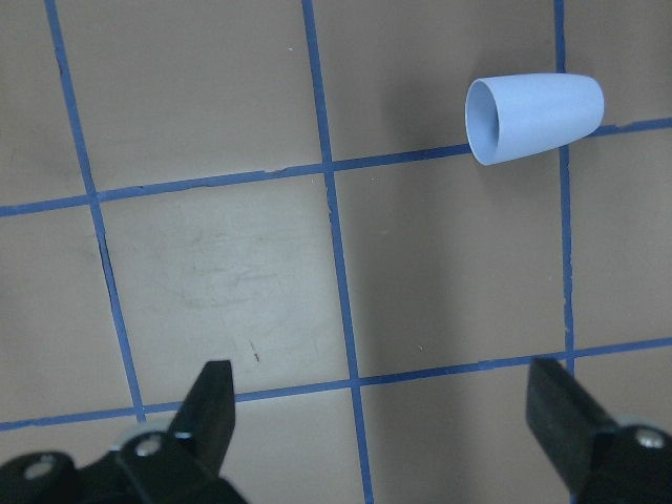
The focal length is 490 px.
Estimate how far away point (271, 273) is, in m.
0.51
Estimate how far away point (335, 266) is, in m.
0.51
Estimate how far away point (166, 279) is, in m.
0.51
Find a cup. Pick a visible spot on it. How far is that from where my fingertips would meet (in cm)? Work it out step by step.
Where the fingertips would meet: pixel (379, 369), depth ~ 15.9 cm
Cup: pixel (519, 116), depth ~ 41.4 cm
Forward = object depth - fingertip depth = 41.4 - 15.9 = 25.5 cm
Right of the fingertips ~ 13.6 cm
Down from the fingertips ~ -15.2 cm
Distance = sqrt(forward**2 + right**2 + down**2) = sqrt(25.5**2 + 13.6**2 + (-15.2)**2) = 32.7 cm
